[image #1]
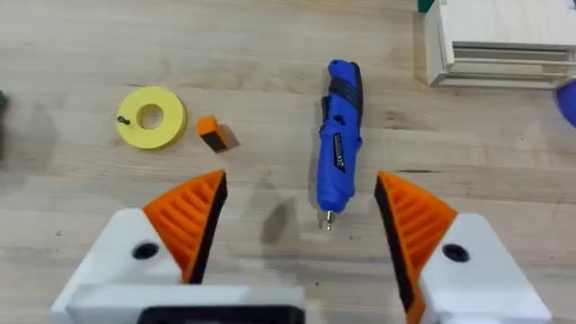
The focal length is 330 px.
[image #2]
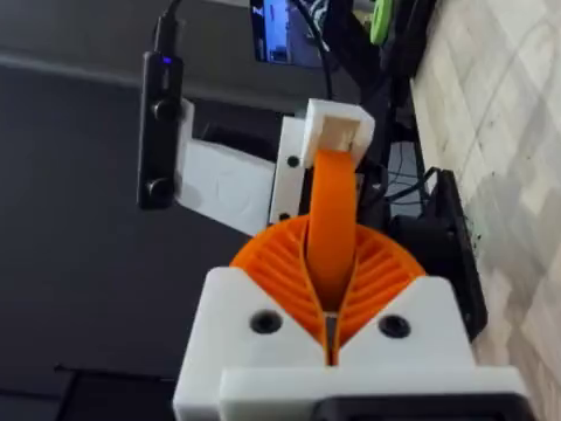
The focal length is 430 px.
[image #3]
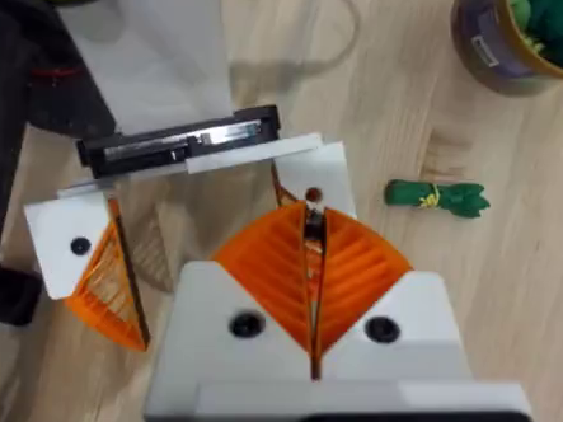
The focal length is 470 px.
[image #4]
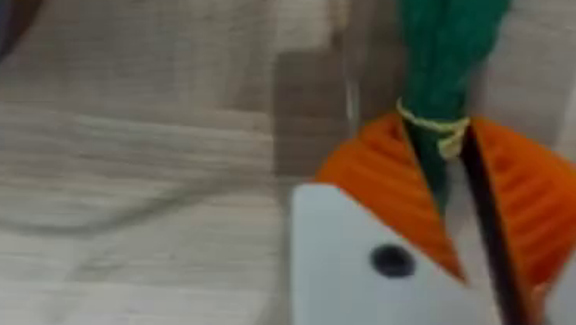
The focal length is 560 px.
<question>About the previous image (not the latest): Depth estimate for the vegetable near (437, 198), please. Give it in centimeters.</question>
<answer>About 43.8 cm.</answer>
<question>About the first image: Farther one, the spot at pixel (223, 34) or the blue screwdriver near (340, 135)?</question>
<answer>The spot at pixel (223, 34).</answer>
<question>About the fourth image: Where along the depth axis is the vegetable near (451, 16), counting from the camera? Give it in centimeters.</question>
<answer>About 17.8 cm.</answer>
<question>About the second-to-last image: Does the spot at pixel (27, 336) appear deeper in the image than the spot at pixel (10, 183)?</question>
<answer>No.</answer>
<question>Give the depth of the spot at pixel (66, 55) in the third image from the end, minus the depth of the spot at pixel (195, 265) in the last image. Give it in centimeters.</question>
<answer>302.0 cm.</answer>
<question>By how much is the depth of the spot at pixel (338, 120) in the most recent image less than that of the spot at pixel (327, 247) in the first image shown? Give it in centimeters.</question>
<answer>21.8 cm.</answer>
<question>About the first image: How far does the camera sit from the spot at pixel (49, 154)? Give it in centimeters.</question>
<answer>About 44.8 cm.</answer>
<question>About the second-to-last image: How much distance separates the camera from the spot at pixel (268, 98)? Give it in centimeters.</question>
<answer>About 43.5 cm.</answer>
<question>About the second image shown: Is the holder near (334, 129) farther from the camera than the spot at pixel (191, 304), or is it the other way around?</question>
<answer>The spot at pixel (191, 304).</answer>
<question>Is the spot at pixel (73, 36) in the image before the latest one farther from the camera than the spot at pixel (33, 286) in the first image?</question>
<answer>No.</answer>
